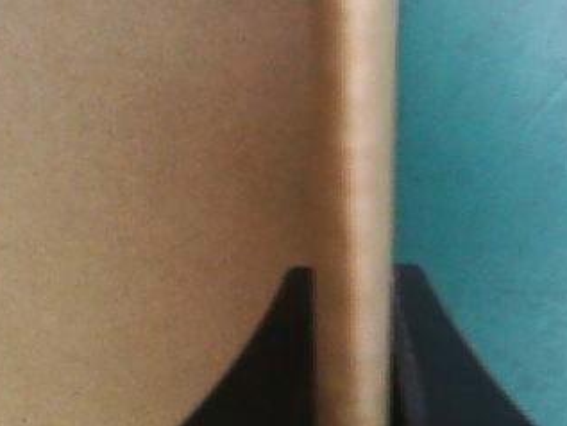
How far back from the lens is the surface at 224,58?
Approx. 7 inches
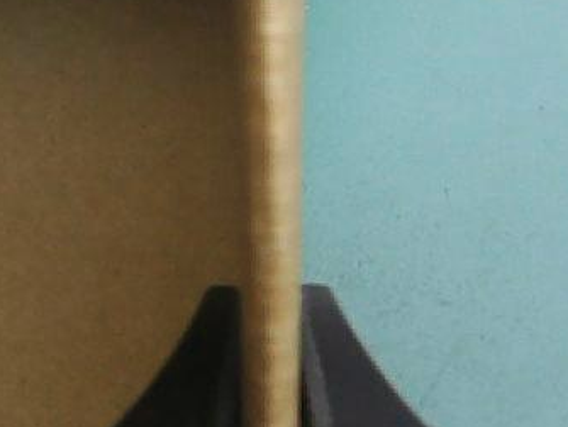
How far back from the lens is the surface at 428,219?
Approx. 20 inches
